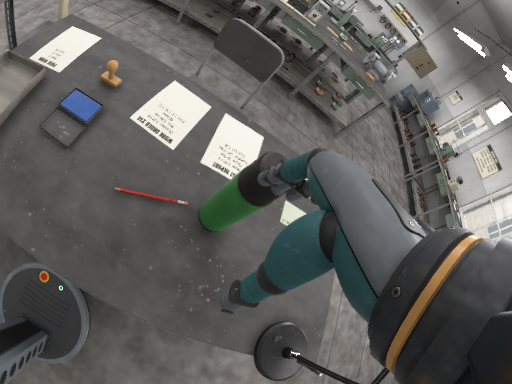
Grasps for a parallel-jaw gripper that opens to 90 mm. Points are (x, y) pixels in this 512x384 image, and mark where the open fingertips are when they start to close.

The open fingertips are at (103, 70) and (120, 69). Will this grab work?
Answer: Yes

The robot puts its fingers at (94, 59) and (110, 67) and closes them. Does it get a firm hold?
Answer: No

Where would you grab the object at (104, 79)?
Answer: [[101, 68], [123, 72]]

